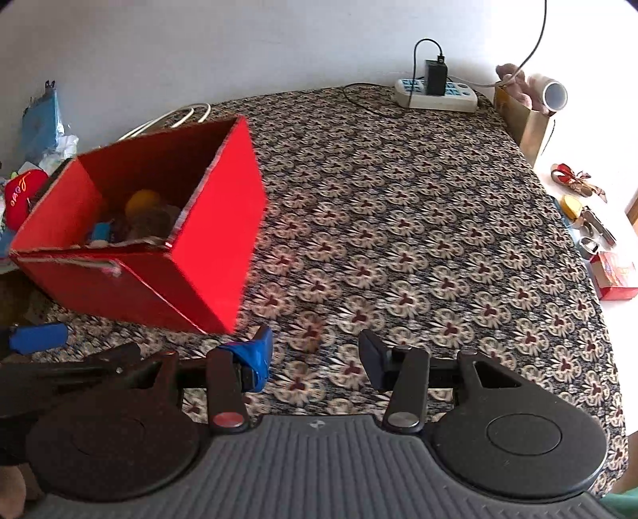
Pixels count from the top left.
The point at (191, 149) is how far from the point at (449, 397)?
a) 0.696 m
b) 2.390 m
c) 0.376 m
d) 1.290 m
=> c)
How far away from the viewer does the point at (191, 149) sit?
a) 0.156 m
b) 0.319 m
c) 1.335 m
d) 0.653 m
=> b)
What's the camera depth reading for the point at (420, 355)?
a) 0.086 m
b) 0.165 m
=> a)
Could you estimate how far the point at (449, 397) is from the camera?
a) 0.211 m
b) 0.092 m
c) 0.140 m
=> a)
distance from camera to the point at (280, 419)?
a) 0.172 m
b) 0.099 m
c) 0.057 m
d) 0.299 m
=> c)
